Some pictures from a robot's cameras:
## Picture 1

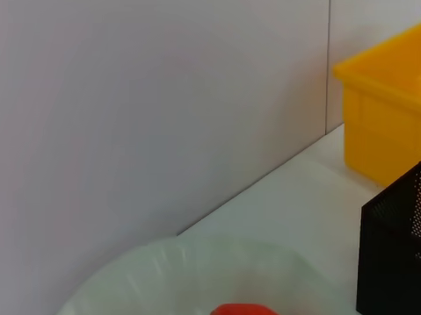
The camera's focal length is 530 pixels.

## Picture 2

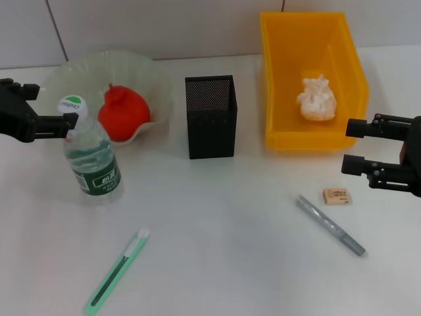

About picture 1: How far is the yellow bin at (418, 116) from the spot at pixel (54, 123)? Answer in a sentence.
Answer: That's roughly 0.291 m.
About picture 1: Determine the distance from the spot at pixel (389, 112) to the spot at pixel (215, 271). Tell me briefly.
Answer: approx 0.209 m
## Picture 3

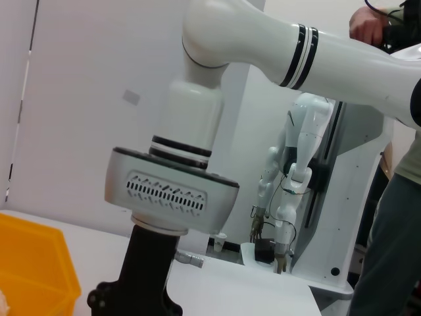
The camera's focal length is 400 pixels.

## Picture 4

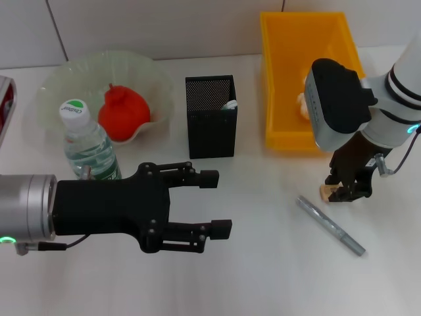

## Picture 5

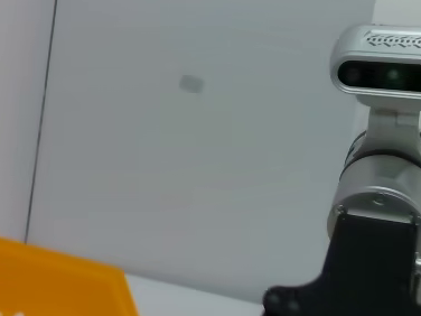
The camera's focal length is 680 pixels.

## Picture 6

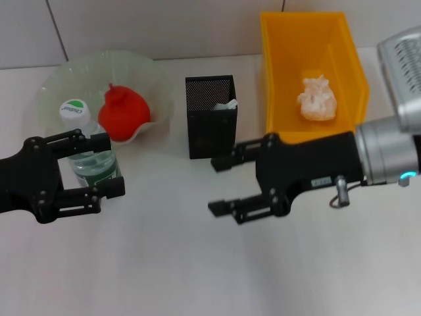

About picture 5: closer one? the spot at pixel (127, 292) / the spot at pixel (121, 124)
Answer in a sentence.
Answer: The spot at pixel (127, 292) is closest.
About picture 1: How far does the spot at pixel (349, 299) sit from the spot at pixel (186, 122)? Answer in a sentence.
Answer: It's about 0.202 m.
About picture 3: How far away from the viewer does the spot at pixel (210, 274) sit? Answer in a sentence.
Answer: I'd say 0.686 m.
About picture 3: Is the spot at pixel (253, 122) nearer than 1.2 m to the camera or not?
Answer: no
